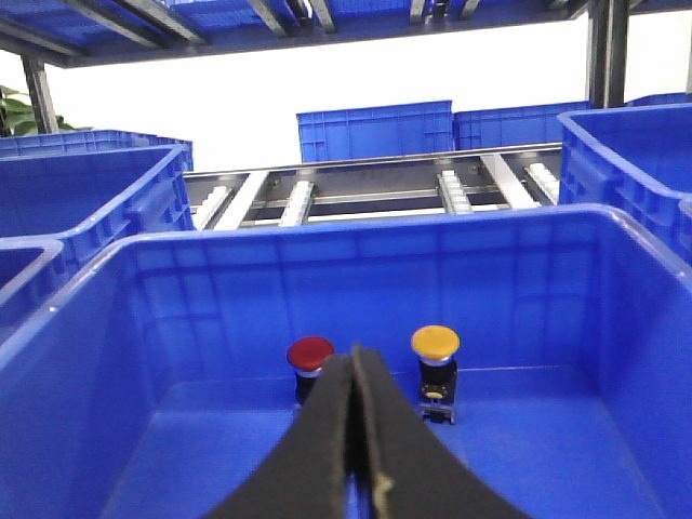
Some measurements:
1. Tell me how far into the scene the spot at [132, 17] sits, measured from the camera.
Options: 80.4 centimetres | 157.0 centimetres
157.0 centimetres
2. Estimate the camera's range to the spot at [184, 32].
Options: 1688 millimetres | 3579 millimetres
1688 millimetres
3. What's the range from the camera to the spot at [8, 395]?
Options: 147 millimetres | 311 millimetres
311 millimetres
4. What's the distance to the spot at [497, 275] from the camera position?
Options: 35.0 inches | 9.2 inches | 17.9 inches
17.9 inches
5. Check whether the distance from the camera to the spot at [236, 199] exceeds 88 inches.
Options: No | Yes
No
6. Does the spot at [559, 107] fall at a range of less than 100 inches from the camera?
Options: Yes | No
Yes
